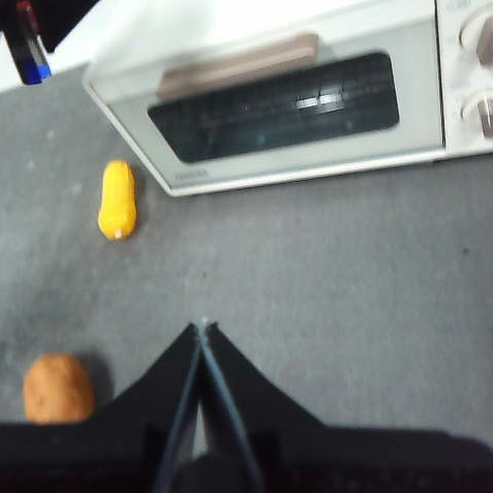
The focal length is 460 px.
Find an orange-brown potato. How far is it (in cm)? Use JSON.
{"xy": [58, 392], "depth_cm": 43.2}
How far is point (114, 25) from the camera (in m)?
0.46
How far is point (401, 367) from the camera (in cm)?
37.2
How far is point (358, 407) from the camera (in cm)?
36.9
